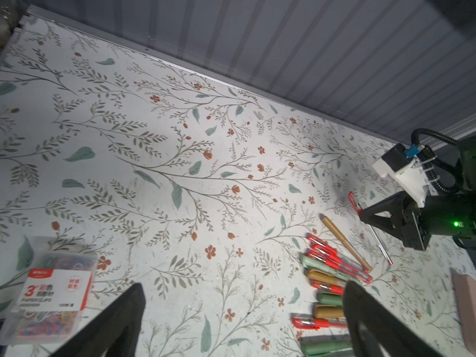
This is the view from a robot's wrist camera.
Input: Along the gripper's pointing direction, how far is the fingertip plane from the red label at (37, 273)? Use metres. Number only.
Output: 0.065
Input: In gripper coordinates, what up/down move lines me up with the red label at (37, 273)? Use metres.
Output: down 0.067
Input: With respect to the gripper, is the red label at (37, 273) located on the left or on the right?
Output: left
